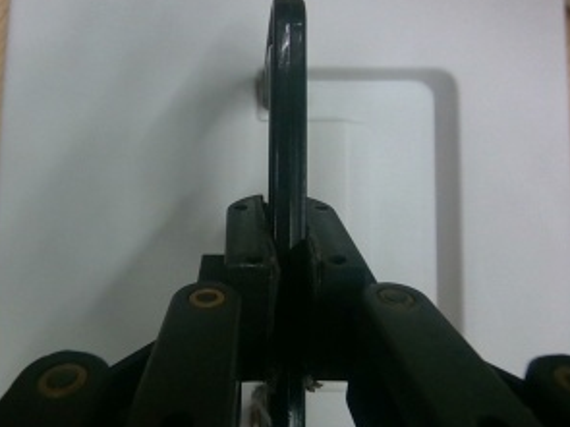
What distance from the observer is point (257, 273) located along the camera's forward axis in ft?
0.257

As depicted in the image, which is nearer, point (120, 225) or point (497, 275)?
point (120, 225)

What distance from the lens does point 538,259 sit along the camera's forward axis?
18.8 cm

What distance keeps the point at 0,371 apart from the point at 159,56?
0.139 m

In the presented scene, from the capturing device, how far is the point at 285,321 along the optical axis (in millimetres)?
86

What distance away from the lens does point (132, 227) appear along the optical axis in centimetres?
16.0

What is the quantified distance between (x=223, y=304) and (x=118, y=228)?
4.10 inches

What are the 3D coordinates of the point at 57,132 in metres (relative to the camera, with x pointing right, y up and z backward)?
(-0.090, 0.032, -0.156)

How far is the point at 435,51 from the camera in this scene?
18.3 centimetres

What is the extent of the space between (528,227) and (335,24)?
0.384 feet

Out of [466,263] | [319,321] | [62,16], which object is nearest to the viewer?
[319,321]

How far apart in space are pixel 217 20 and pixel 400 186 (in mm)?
101

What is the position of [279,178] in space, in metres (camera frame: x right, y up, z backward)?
(-0.001, 0.007, -0.089)

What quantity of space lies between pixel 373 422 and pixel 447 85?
0.152m

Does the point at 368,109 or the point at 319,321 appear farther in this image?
the point at 368,109

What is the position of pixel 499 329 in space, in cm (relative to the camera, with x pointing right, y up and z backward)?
(8.9, -4.8, -18.4)

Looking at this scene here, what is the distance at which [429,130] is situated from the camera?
0.182 m

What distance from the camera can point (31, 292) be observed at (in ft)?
0.502

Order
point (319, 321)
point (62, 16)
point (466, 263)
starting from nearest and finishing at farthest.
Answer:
point (319, 321) → point (62, 16) → point (466, 263)

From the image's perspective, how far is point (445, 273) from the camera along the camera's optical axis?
0.181m

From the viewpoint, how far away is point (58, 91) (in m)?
0.157

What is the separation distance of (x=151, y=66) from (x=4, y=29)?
0.195ft

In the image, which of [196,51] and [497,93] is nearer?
[196,51]
